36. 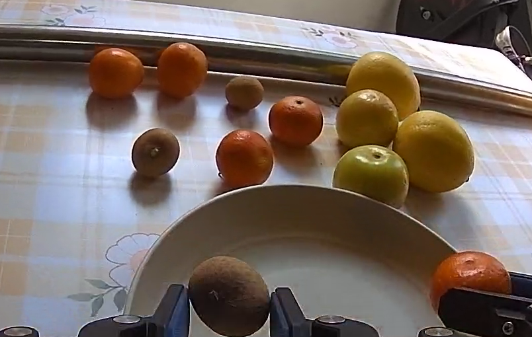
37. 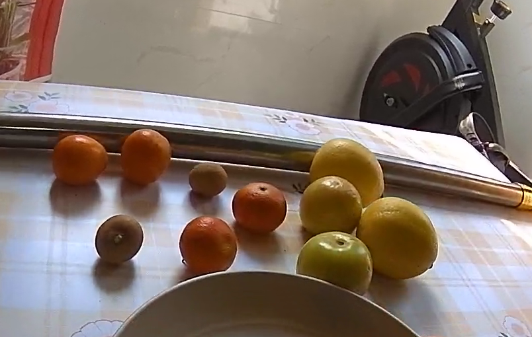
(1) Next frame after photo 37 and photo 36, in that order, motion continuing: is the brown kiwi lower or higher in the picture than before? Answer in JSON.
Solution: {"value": "higher"}
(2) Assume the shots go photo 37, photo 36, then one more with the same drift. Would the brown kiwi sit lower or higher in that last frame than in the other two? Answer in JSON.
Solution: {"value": "higher"}
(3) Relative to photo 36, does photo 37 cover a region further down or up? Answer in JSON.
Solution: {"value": "up"}
